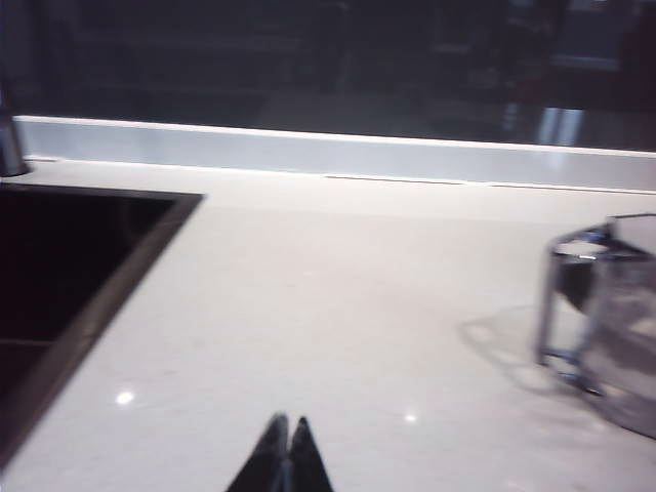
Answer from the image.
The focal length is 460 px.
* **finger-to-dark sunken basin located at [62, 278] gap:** 34.6 centimetres
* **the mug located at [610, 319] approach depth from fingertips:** 13.1 centimetres
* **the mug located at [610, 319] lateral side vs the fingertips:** right
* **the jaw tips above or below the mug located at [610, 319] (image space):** below
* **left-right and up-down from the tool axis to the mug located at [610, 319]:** 15.0 centimetres to the right and 7.1 centimetres down
